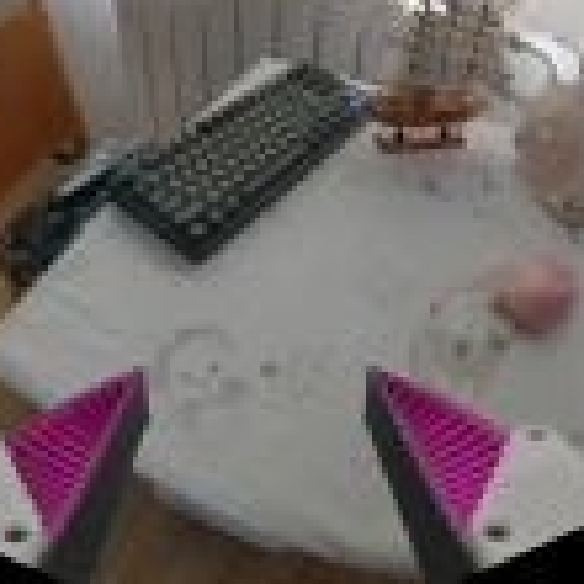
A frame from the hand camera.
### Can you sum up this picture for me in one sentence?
A gripper with two magenta-ribbed fingers is held over a table with a pale cloth, on which there are a dark keyboard, a model sailing ship and a pink lump-shaped object.

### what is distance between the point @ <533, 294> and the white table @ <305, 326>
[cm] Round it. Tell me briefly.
About 22 cm apart.

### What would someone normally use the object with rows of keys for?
It is used for typing text and commands into a computer.

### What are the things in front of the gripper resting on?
They are on a table covered with a white cloth that has faint cartoon drawings on it.

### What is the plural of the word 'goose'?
The plural of 'goose' is 'geese'.

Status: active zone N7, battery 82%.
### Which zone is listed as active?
The active zone is N7.

